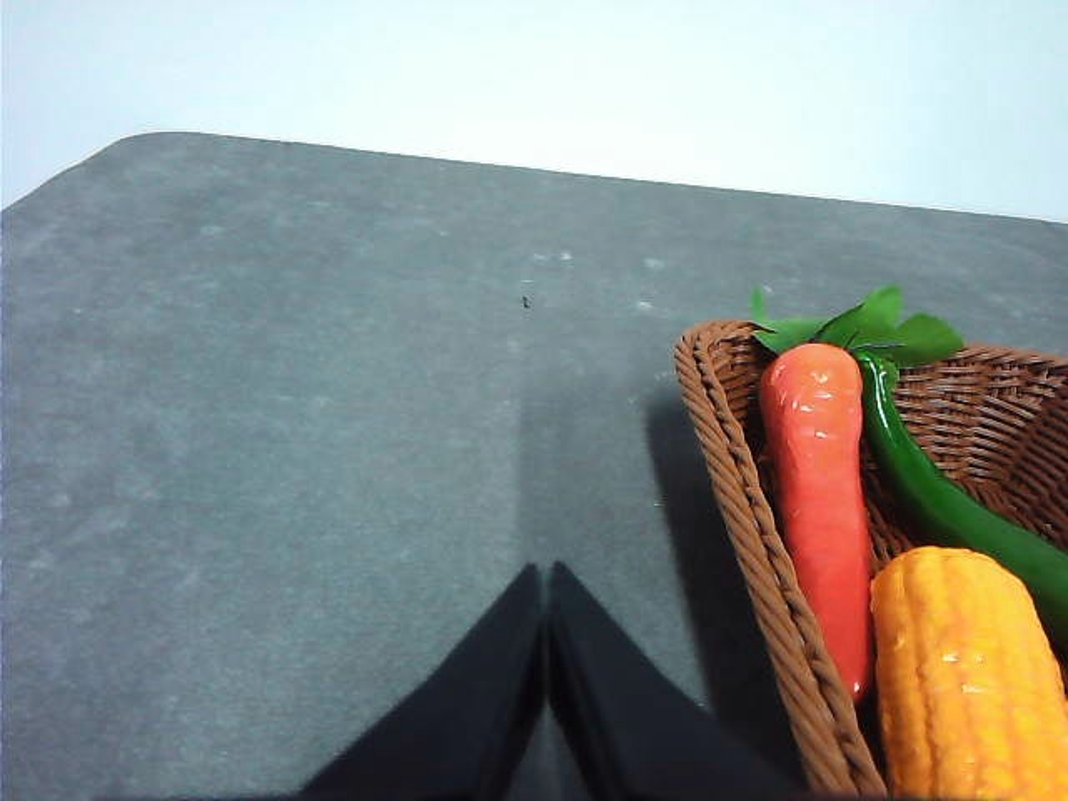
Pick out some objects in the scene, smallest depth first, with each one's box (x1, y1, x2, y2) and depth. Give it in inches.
- yellow corn cob: [871, 547, 1068, 801]; 7.6 in
- green chili pepper: [854, 350, 1068, 652]; 11.6 in
- green leaf: [816, 285, 901, 347]; 12.8 in
- green leaf: [879, 314, 965, 367]; 12.8 in
- green leaf: [754, 319, 824, 354]; 13.0 in
- brown wicker basket: [676, 320, 1068, 794]; 13.8 in

